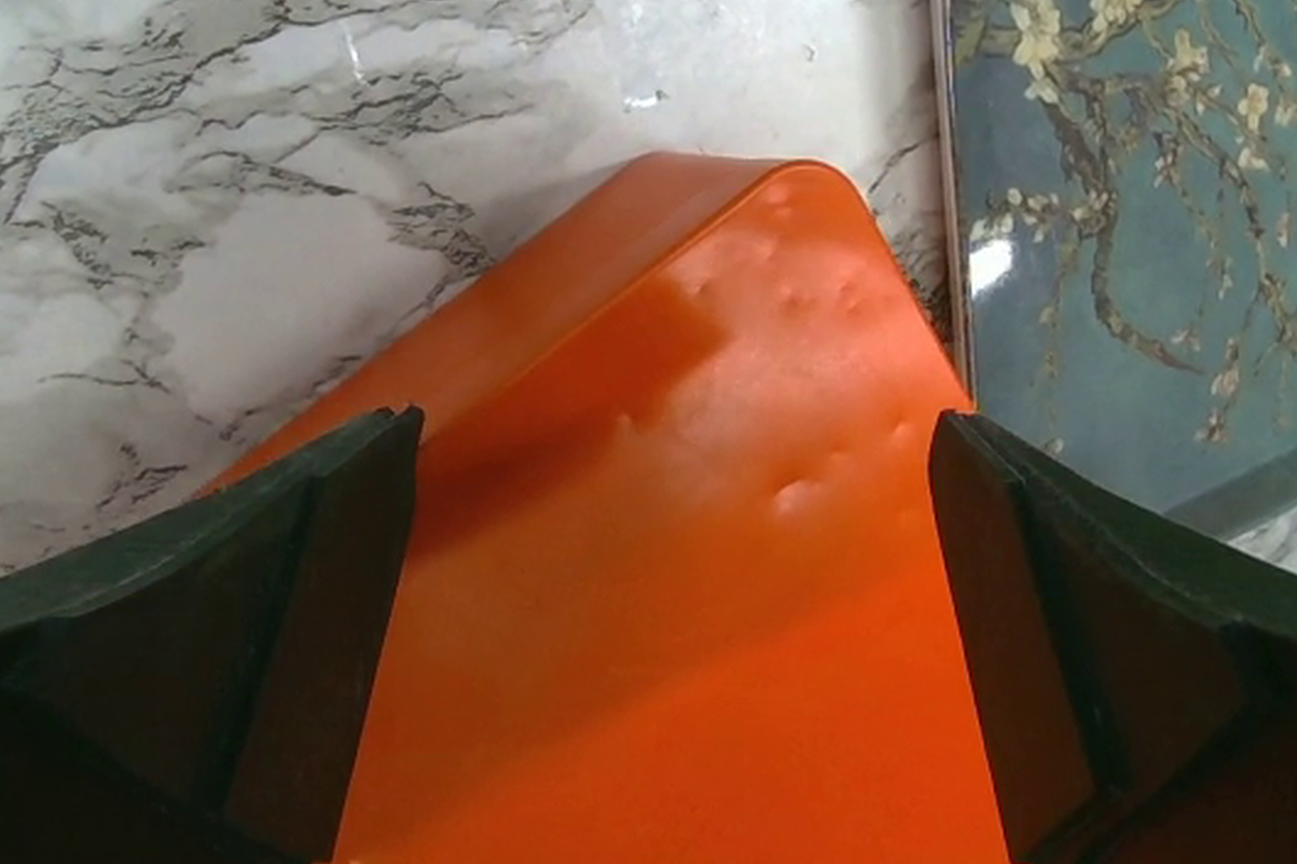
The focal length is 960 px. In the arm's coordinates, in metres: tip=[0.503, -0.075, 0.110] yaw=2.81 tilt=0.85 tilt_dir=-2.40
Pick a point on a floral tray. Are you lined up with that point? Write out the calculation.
Floral tray: at (1224, 292)
Going straight down, the gripper lands at: (633, 413)
Error right in the image ≈ 0.252 m
Error up in the image ≈ -0.003 m
Image right, in the arm's axes = (cos(yaw), sin(yaw)) = (cos(2.81), sin(2.81)) = (-0.946, 0.326)
Image up, in the arm's axes = (-sin(yaw), cos(yaw)) = (-0.326, -0.946)
Move = error right × image right + error up × image up = 0.252 × (-0.946, 0.326) + (-0.003) × (-0.326, -0.946) = (-0.237, 0.085) m
Target = tip + move = (0.503, -0.075) + (-0.237, 0.085) = (0.266, 0.010) m
Length of the move = √((-0.237)² + 0.085²) = 0.252 m
Lined up (within 0.02 m)? 0.252 ≥ 0.02, so no
